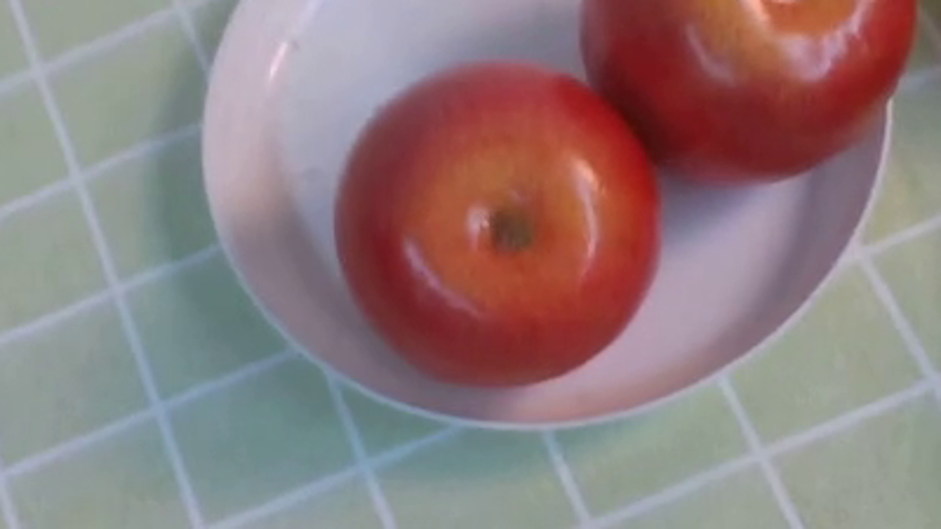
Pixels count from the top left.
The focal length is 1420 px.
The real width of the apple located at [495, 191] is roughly 75 millimeters.
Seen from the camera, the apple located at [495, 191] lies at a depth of 313 millimeters.
